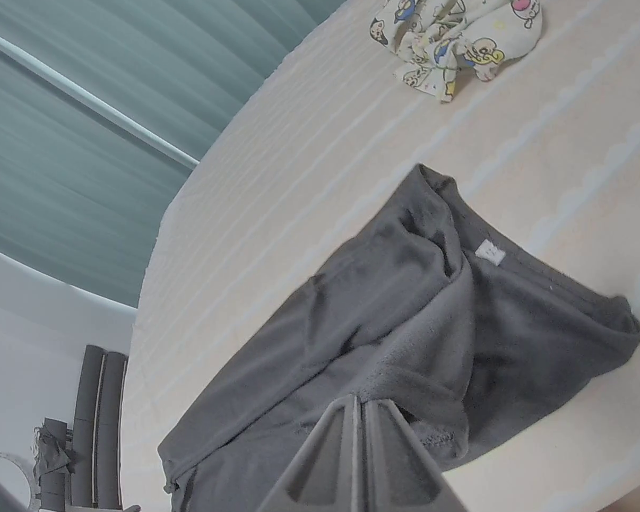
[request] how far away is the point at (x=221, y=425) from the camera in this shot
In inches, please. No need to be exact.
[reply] 13
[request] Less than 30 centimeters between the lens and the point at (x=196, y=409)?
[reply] No
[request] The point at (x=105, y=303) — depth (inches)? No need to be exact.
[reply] 84
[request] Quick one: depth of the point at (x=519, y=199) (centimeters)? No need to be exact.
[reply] 18
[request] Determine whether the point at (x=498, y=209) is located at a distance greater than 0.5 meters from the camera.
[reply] No
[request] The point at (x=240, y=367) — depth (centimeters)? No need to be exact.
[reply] 33
